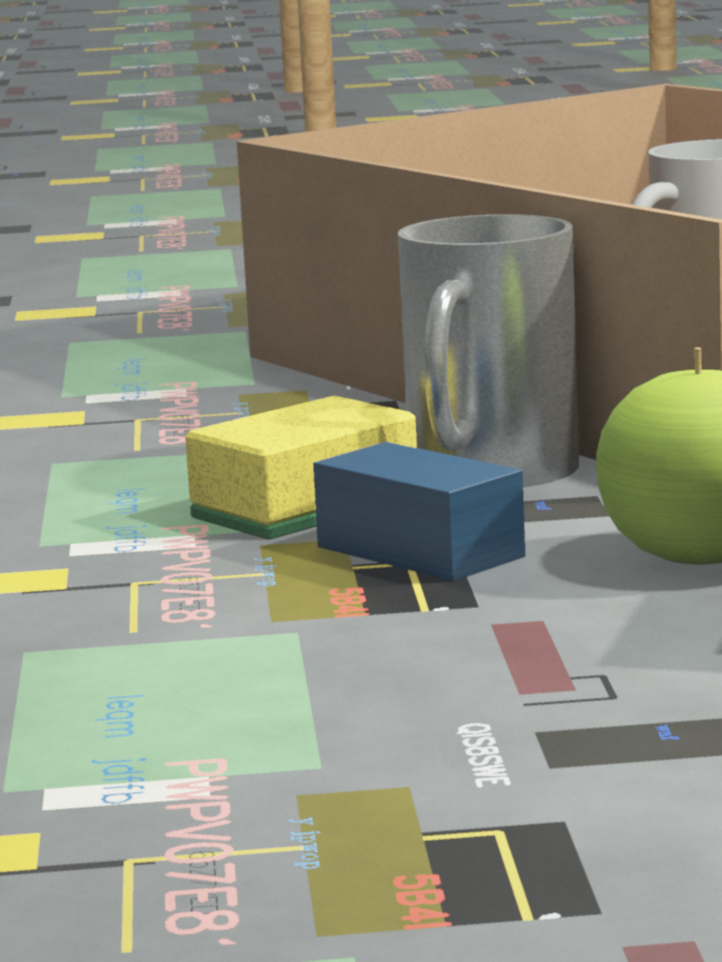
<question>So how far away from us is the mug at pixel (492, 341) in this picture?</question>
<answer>114.2 cm</answer>
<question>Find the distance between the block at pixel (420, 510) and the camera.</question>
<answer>103.6 cm</answer>
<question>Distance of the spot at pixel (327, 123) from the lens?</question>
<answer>231.4 cm</answer>
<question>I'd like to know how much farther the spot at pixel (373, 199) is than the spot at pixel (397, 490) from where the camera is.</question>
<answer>27.5 cm</answer>
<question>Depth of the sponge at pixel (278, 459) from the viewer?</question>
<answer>109.6 cm</answer>
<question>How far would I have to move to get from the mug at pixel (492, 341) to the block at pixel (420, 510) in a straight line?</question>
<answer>13.3 cm</answer>
